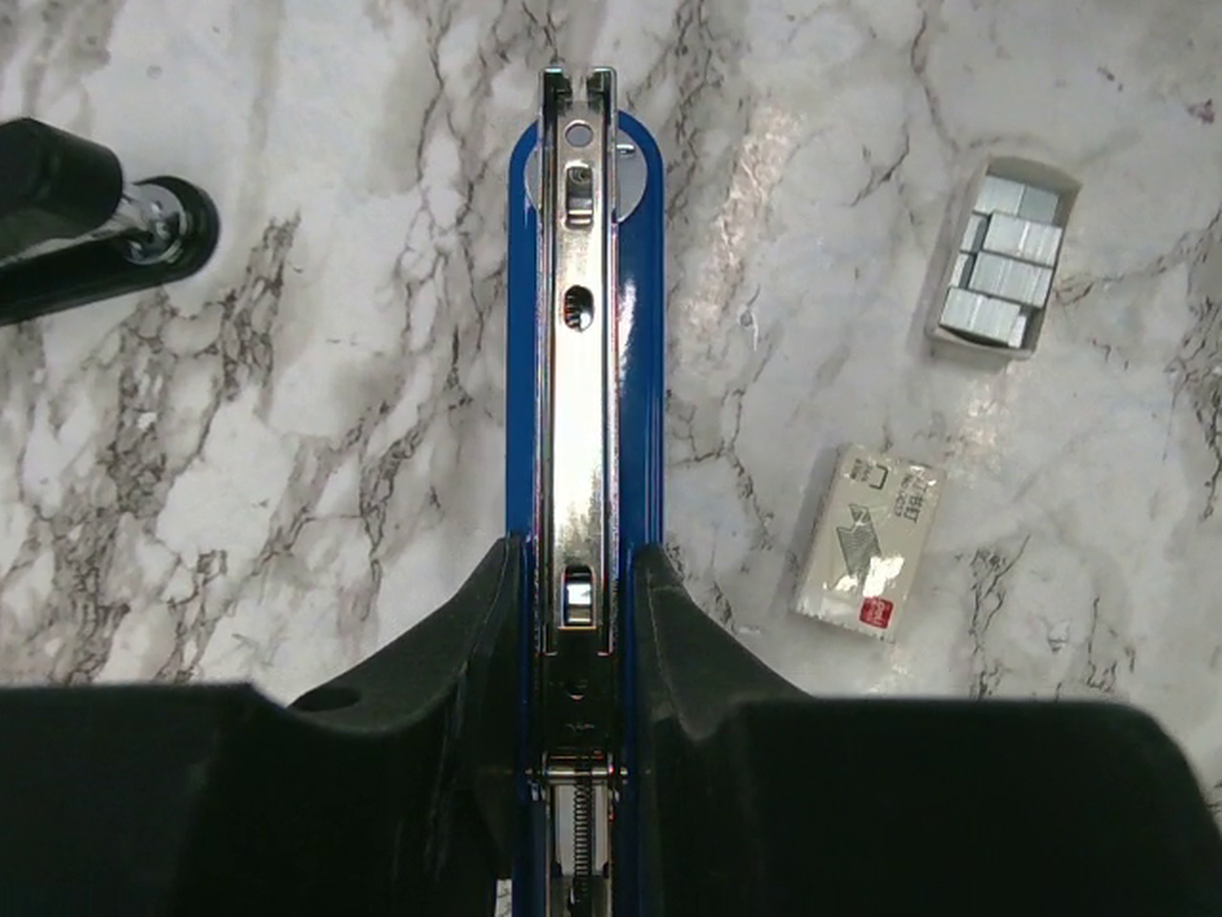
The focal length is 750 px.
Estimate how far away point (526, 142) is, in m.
0.165
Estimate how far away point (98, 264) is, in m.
0.264
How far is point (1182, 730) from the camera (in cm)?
22.5
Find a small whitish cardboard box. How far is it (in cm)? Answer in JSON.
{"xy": [881, 505], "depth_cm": 22.2}
